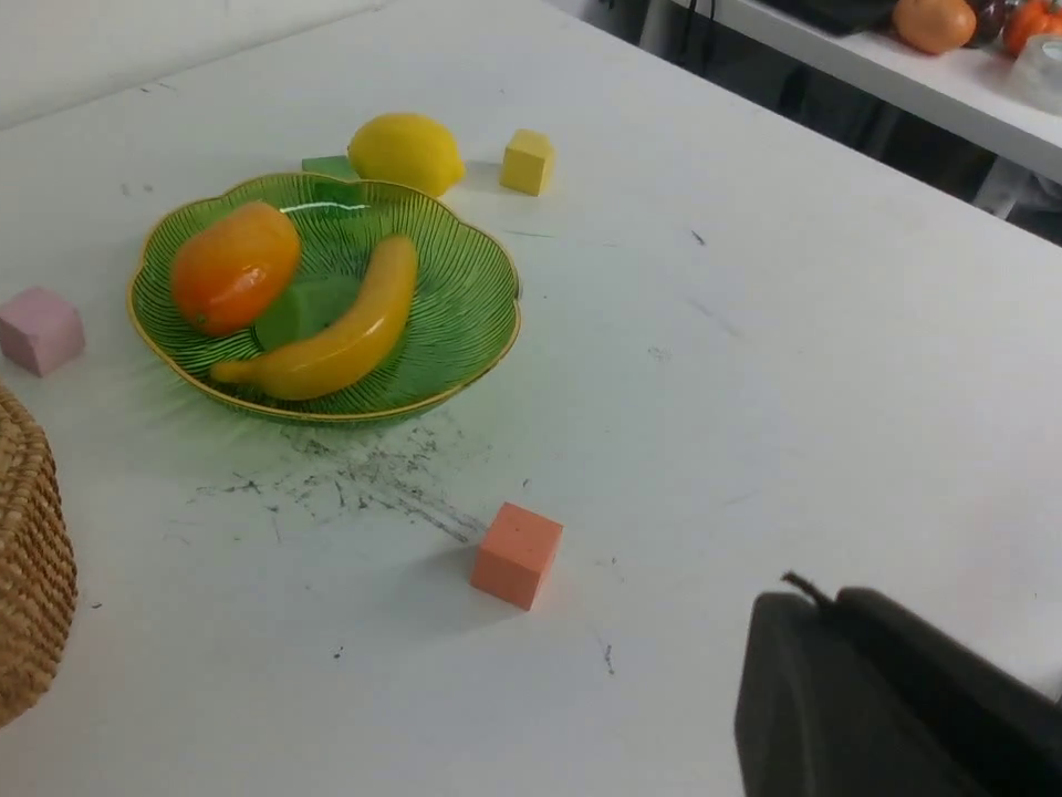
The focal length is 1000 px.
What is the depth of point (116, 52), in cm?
86.6
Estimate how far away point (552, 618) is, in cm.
54.3
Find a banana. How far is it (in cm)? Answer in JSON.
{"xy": [324, 361], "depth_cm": 60.1}
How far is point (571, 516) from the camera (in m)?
0.594
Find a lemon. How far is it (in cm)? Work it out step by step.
Location: (404, 151)
Opposite edges: (354, 136), (463, 165)
Size in pixels = sqrt((463 - 354)**2 + (165 - 136)**2) = 113 px
Actual size ~ 8.8 cm
Distance = focal length * actual size / size in pixels = 1000 * 8.8 / 113 = 77.9 cm
